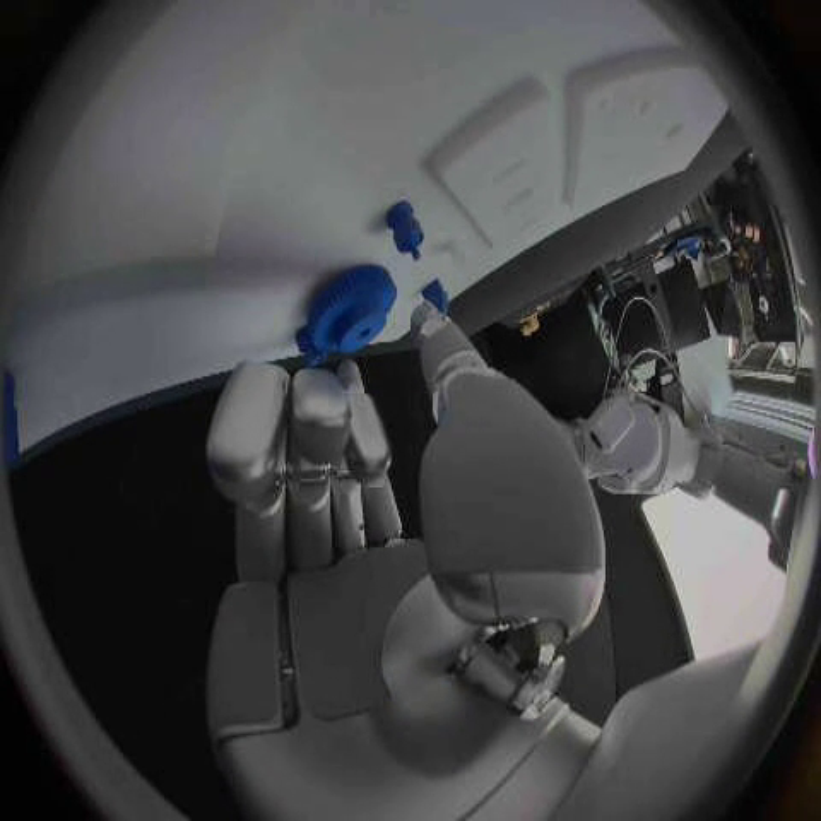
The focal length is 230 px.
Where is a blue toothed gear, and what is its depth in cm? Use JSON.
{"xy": [349, 312], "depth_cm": 13.0}
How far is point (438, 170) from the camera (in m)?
0.069
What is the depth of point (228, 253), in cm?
6.5
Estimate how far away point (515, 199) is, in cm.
9.9
